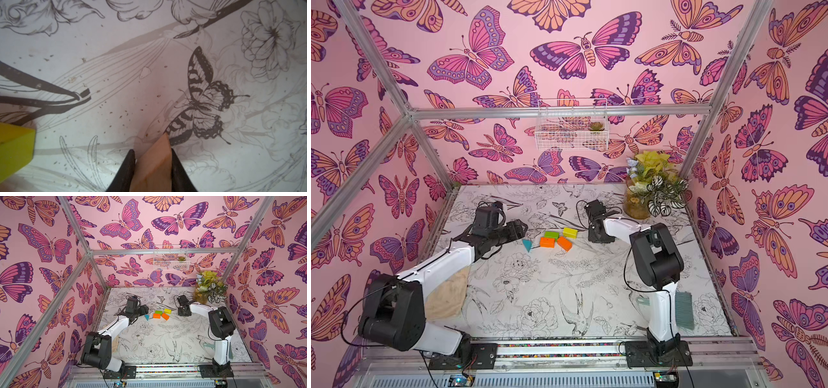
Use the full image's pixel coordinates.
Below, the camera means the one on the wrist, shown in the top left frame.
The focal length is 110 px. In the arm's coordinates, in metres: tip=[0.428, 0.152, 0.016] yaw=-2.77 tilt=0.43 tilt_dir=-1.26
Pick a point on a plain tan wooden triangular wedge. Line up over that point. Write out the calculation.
Plain tan wooden triangular wedge: at (154, 166)
Where the gripper would land: (151, 155)
Gap right in the image ≈ 0.002 m
Gap up in the image ≈ 0.006 m (measured parallel to the ground, though from here the point appears below the landing spot)
Image right, in the arm's axes = (cos(yaw), sin(yaw)) = (cos(-2.77), sin(-2.77)) = (-0.932, -0.363)
Image up, in the arm's axes = (-sin(yaw), cos(yaw)) = (0.363, -0.932)
Move = gap right · image right + gap up · image up = 0.002 · (-0.932, -0.363) + 0.006 · (0.363, -0.932) = (0.000, -0.006) m
Goal = tip + move = (0.428, 0.152) + (0.000, -0.006) = (0.428, 0.146) m
Length of the move = √(0.000² + (-0.006)²) = 0.006 m
Already lined up (within 0.02 m)? 0.006 < 0.02, so yes
